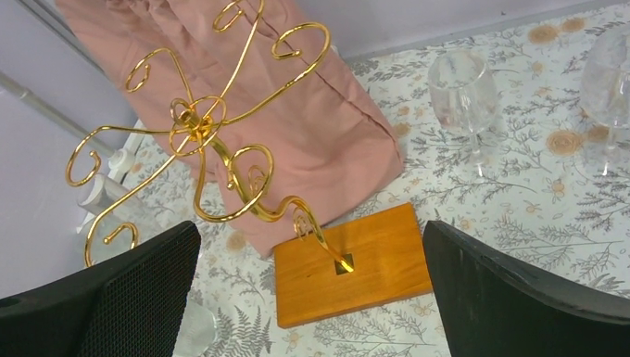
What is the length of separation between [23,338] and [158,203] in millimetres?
796

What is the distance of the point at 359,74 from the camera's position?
0.741 metres

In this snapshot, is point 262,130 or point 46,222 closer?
point 262,130

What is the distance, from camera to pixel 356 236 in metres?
0.546

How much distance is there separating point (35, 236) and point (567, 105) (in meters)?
0.943

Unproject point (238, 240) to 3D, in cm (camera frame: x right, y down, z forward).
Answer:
(-12.7, 10.3, 66.3)

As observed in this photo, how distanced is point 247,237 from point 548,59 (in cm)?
51.5

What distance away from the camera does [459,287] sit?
0.114 m

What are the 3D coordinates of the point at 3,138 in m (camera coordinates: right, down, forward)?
(-0.583, -0.074, 0.738)

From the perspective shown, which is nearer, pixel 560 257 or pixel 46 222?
pixel 560 257

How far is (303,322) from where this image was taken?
20.56 inches

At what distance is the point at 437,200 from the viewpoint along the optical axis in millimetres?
543

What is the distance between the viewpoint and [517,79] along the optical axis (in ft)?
1.927

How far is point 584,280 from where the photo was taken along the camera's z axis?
422mm

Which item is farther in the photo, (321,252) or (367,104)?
(321,252)

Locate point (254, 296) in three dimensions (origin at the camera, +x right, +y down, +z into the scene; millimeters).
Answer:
(-90, 175, 594)

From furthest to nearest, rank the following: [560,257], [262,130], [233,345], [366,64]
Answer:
[366,64], [262,130], [233,345], [560,257]

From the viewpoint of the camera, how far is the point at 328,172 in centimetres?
59.8

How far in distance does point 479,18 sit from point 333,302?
1.710 ft

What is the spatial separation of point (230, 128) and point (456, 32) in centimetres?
41.8

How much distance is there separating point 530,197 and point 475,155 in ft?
0.310

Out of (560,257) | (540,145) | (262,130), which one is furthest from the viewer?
(262,130)

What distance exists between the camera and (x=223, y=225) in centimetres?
69.4
